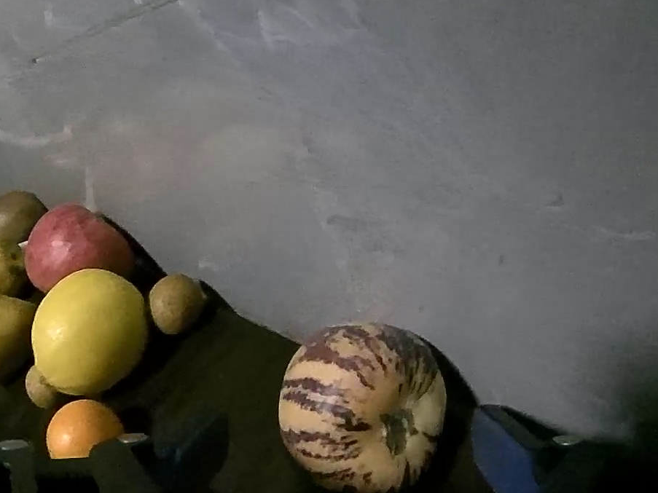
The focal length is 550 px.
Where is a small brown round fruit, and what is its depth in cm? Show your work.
Position in the image: (178, 299)
Opposite edges: (154, 323), (196, 282)
Apparent size = √((196 - 154)² + (323 - 282)²) = 59 px
True size ≈ 2.8 cm
Depth = focal length · true size / apparent size = 550 · 2.8 / 59 = 26.1 cm
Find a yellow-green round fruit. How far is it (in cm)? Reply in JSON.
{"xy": [89, 333], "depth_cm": 22.3}
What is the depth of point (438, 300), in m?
0.14
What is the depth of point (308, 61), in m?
0.10
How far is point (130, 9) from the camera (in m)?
0.12
